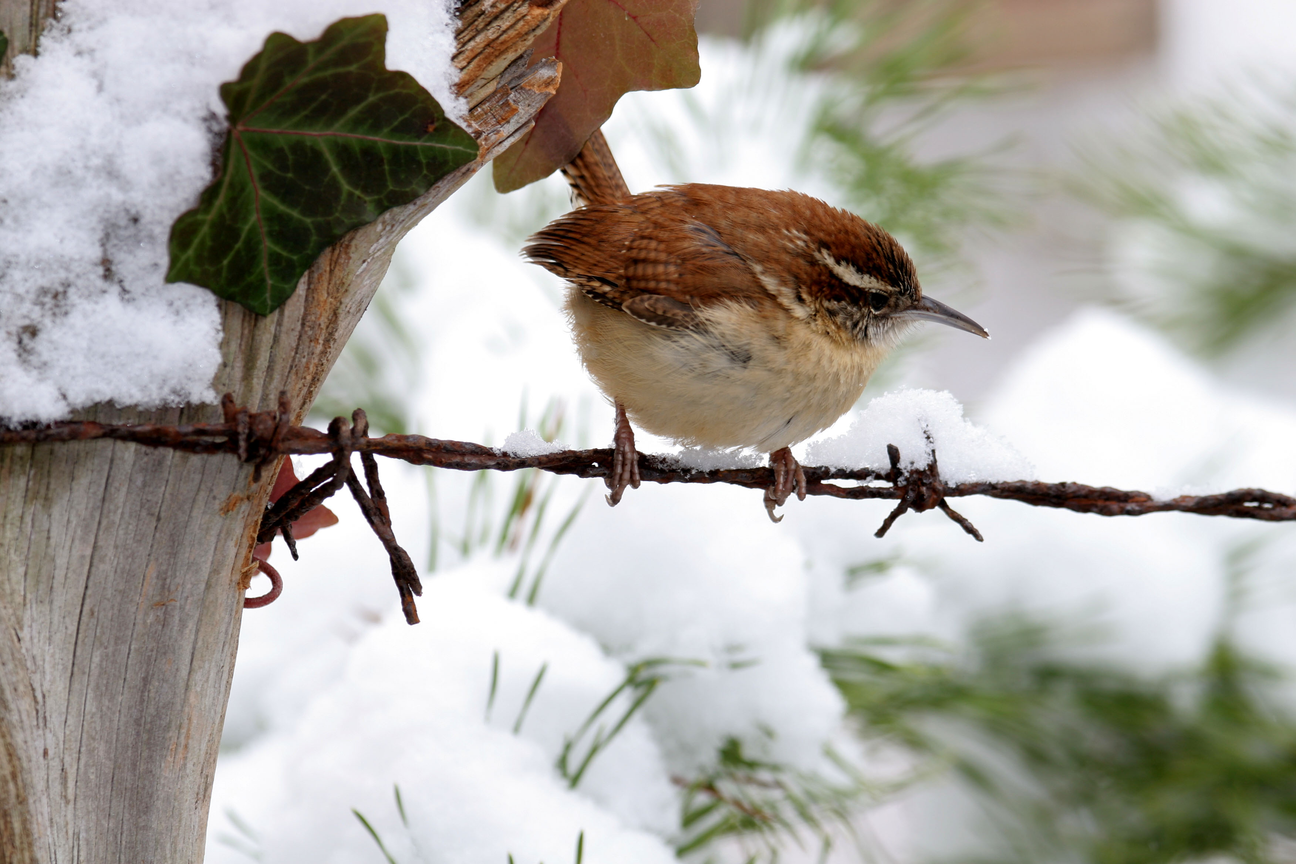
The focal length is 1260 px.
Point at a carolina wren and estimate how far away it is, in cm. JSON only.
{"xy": [726, 310], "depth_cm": 24.9}
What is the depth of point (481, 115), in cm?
19.3
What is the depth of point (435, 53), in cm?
18.6
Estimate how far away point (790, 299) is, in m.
0.26
